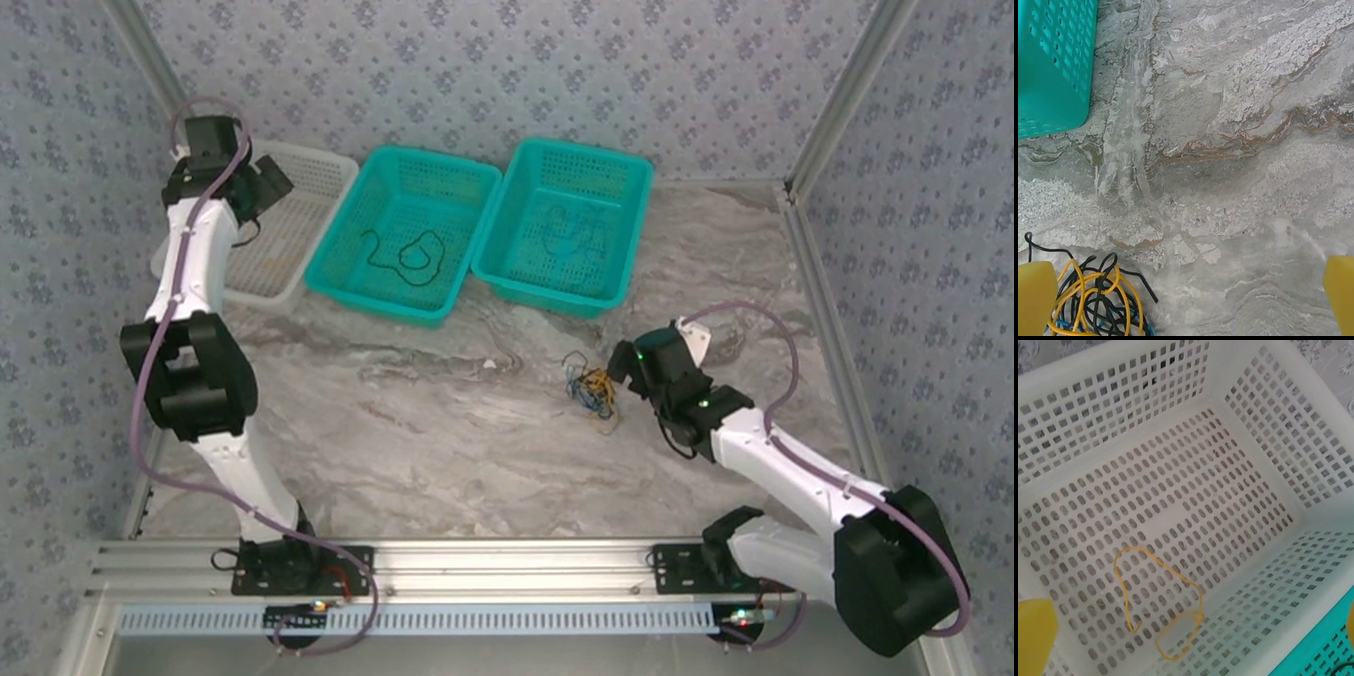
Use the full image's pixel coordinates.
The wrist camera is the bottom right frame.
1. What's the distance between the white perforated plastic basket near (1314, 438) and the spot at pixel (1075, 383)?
That's roughly 223 mm.
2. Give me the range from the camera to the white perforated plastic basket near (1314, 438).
I'd say 287 mm.
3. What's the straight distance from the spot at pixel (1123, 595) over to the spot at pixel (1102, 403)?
Just about 178 mm.
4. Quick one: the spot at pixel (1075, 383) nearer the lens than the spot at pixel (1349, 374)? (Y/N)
Y
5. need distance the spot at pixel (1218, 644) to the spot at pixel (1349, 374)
Best guess: 268 mm.
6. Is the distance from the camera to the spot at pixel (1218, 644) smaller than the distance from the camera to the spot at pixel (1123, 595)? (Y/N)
Y
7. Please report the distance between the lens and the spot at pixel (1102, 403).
That's 262 mm.
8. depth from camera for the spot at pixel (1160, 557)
297 mm or so.
